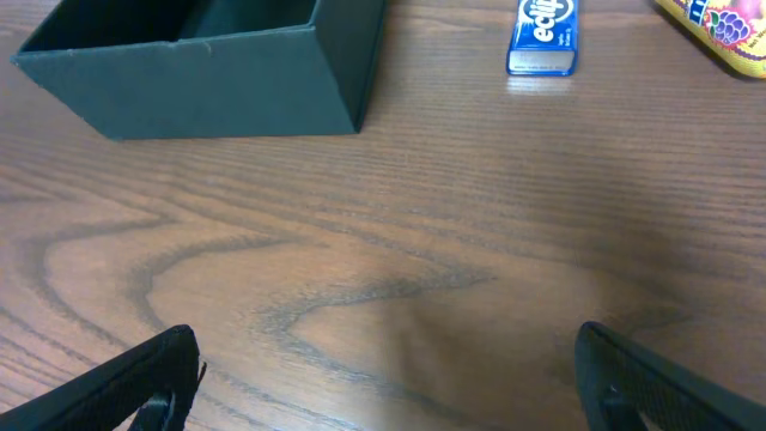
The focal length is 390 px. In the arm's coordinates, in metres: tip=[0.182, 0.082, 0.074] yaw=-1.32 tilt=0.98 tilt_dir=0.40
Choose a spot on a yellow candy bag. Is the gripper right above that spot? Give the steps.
Yellow candy bag: at (724, 22)
Going straight down, the gripper lands at: (422, 395)
Offset right in the picture: about 0.170 m
Offset up in the picture: about 0.171 m
Picture right, in the arm's axes = (cos(yaw), sin(yaw)) = (cos(-1.32), sin(-1.32)) = (0.248, -0.969)
Picture up, in the arm's axes = (-sin(yaw), cos(yaw)) = (0.969, 0.248)
Move = offset right * picture right + offset up * picture up = 0.170 * (0.248, -0.969) + 0.171 * (0.969, 0.248) = (0.208, -0.122) m
Target = tip + move = (0.182, 0.082) + (0.208, -0.122) = (0.390, -0.040) m
Distance to move = sqrt(0.208^2 + (-0.122)^2) = 0.241 m
Lined up (within 0.02 m)? 0.241 >= 0.02, so no
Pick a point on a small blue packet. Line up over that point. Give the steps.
Small blue packet: at (543, 41)
Going straight down, the gripper lands at: (422, 395)
Offset right in the picture: about 0.083 m
Offset up in the picture: about 0.182 m
Picture right, in the arm's axes = (cos(yaw), sin(yaw)) = (cos(-1.32), sin(-1.32)) = (0.248, -0.969)
Picture up, in the arm's axes = (-sin(yaw), cos(yaw)) = (0.969, 0.248)
Move = offset right * picture right + offset up * picture up = 0.083 * (0.248, -0.969) + 0.182 * (0.969, 0.248) = (0.197, -0.035) m
Target = tip + move = (0.182, 0.082) + (0.197, -0.035) = (0.379, 0.047) m
Distance to move = sqrt(0.197^2 + (-0.035)^2) = 0.200 m
Lined up before the move (within 0.02 m)? 0.200 >= 0.02, so no
